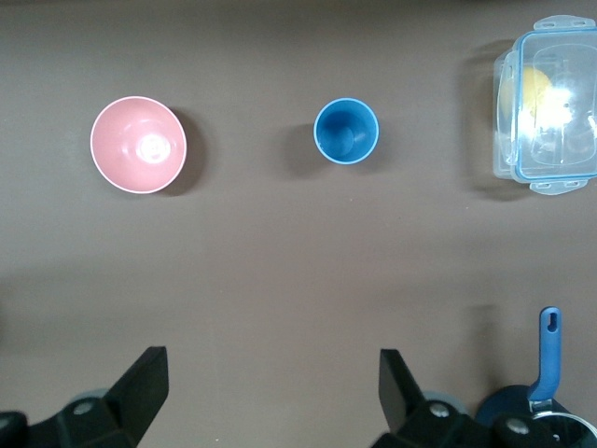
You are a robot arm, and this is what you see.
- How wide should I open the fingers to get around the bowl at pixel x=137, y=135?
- approx. 13.1 cm
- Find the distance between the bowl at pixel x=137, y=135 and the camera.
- approx. 54.7 cm
